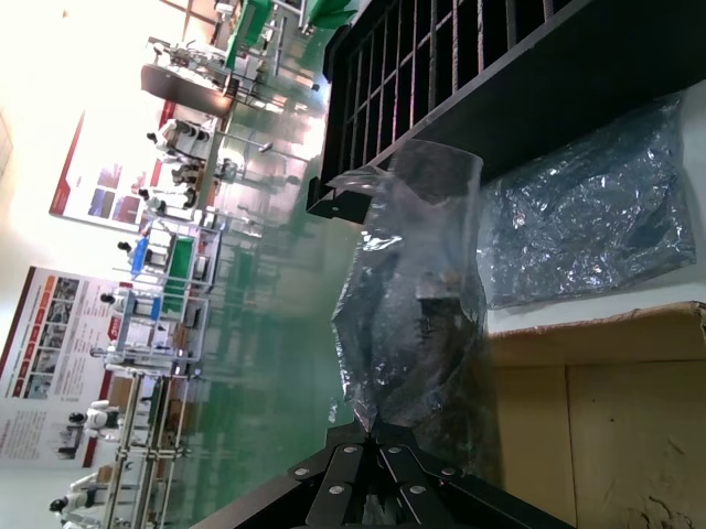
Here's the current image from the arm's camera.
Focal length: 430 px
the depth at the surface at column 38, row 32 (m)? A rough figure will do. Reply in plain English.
Its depth is about 6.7 m.

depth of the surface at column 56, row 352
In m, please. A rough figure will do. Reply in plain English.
6.5 m, roughly.

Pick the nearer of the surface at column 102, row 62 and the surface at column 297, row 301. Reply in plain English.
Looks like the surface at column 297, row 301.

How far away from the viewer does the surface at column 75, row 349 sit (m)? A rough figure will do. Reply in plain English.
6.6 m or so.

